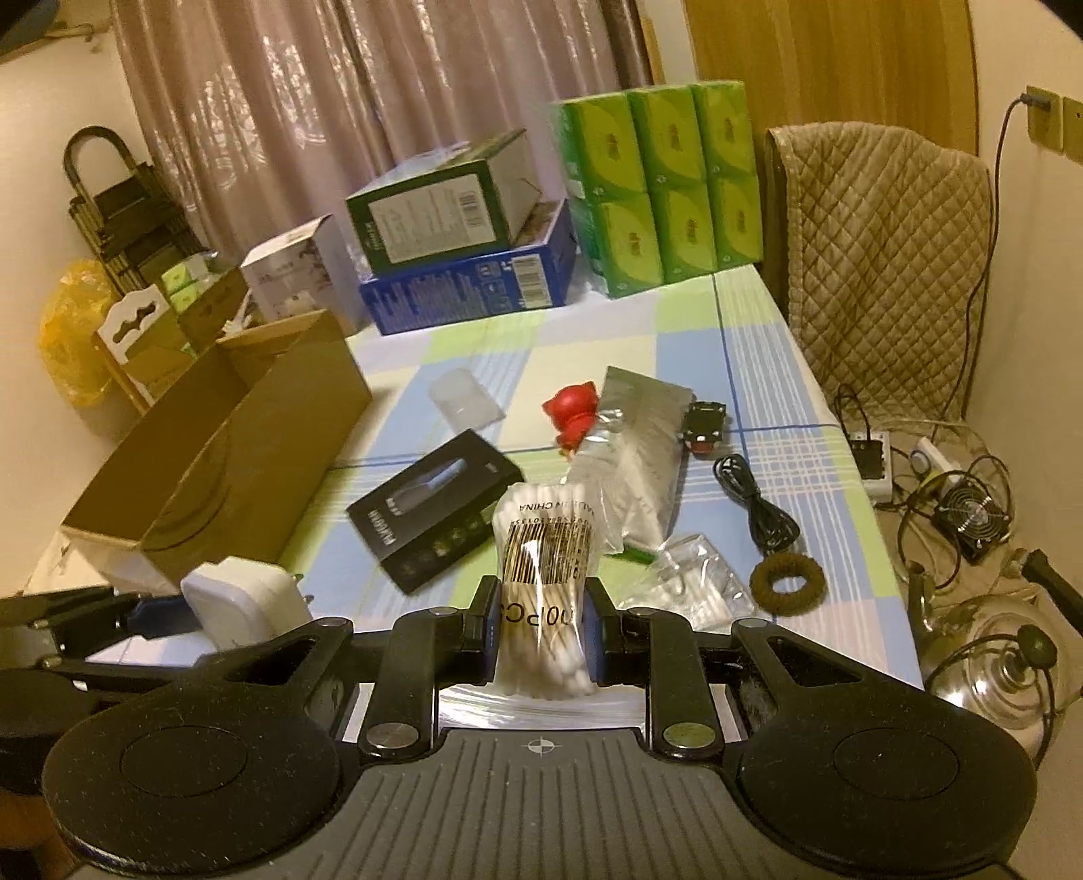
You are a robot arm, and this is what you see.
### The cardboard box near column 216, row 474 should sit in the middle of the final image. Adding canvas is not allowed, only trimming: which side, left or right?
right

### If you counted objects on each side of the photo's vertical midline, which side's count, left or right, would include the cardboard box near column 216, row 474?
left

